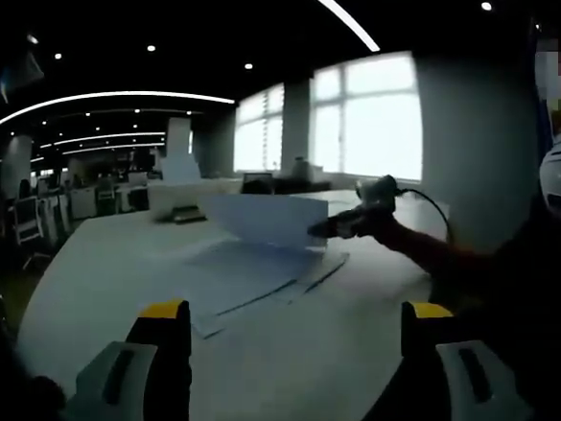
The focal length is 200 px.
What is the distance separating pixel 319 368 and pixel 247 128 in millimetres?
4635

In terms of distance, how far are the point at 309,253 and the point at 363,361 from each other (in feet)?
1.091

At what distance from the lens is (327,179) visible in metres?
2.805

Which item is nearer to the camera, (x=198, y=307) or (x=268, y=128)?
(x=198, y=307)

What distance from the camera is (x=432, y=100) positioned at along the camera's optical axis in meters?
1.549

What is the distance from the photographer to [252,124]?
412.6 cm

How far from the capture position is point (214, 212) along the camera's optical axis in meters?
0.509

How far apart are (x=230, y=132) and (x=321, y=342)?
5.190 meters

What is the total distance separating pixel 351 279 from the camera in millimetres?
365

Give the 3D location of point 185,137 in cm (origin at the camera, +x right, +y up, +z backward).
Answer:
(-280.7, 211.7, -518.7)

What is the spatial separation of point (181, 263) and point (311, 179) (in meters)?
2.349

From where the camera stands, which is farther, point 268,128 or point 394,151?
point 268,128

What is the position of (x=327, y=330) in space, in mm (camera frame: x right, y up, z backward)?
(61, -161, -232)

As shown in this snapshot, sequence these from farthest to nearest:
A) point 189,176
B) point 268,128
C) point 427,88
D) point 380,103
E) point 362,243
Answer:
point 268,128
point 380,103
point 427,88
point 189,176
point 362,243

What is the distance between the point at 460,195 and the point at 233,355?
234.6 centimetres

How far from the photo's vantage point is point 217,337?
0.214m

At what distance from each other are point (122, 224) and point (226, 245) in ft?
1.766

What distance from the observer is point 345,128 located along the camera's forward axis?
2.534 m

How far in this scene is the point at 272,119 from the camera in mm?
3655

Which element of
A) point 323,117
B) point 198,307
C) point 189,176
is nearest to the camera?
point 198,307

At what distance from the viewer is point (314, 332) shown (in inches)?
9.04

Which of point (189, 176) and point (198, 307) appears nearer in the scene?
point (198, 307)

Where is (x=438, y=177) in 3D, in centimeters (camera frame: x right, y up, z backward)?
(169.9, 35.5, -166.8)
